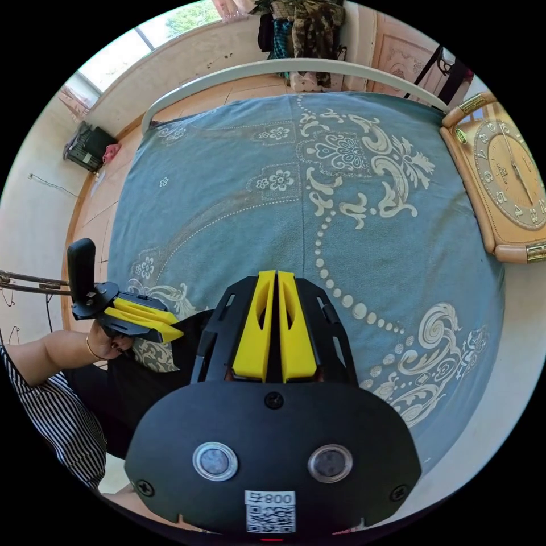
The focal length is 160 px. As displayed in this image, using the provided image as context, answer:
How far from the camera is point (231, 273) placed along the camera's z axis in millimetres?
183
